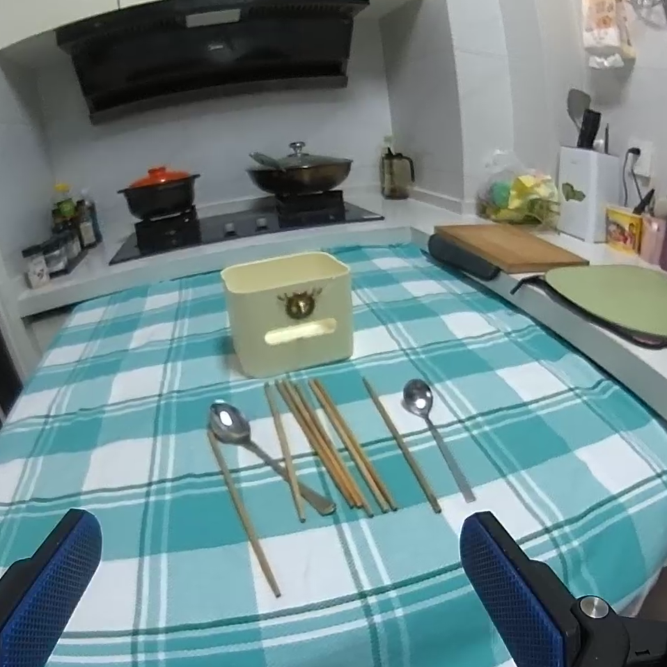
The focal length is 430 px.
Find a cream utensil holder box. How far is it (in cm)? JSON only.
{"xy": [290, 319], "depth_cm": 54.1}
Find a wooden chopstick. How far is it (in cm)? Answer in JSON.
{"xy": [248, 526], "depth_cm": 36.6}
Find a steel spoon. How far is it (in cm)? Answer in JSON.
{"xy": [229, 422], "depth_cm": 47.4}
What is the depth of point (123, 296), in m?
0.947
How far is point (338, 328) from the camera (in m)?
0.569
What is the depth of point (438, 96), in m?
1.003
